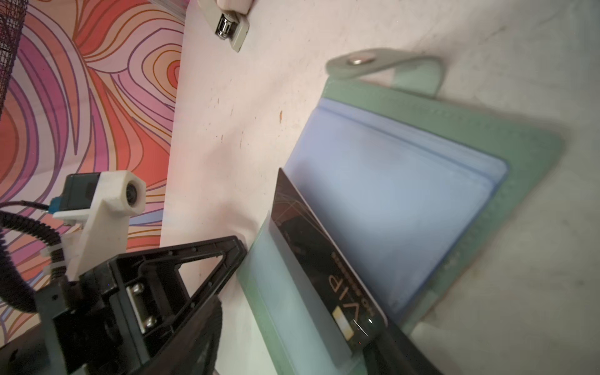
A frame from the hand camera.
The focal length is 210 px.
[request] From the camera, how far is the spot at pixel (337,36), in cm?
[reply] 13.2 centimetres
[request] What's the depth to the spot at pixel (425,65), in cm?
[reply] 9.1 centimetres
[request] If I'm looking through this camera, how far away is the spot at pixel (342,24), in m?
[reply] 0.131 metres
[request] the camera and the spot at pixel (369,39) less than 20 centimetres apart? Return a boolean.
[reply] True
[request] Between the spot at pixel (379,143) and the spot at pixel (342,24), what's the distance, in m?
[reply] 0.085 metres
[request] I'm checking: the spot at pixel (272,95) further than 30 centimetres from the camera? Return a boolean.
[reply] False
